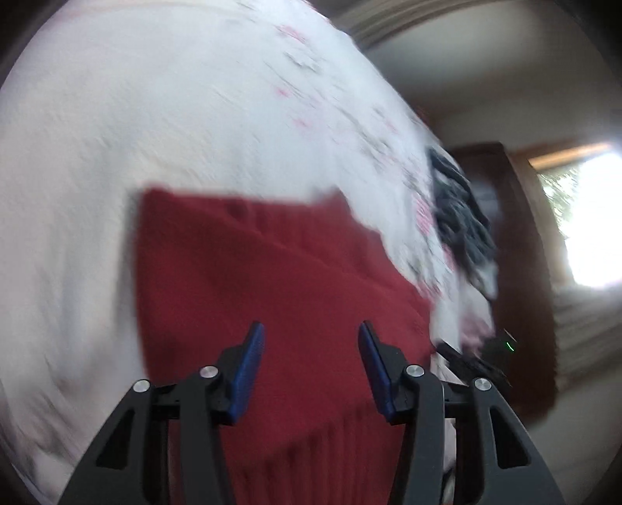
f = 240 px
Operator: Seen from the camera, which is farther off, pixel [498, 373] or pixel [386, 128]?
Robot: Pixel [386, 128] sits farther back.
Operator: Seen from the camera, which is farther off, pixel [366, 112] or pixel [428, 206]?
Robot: Pixel [428, 206] sits farther back.
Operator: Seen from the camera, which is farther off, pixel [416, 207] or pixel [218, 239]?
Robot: Pixel [416, 207] sits farther back.
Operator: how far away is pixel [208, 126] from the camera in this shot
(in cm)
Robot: I'd say 16.9cm.
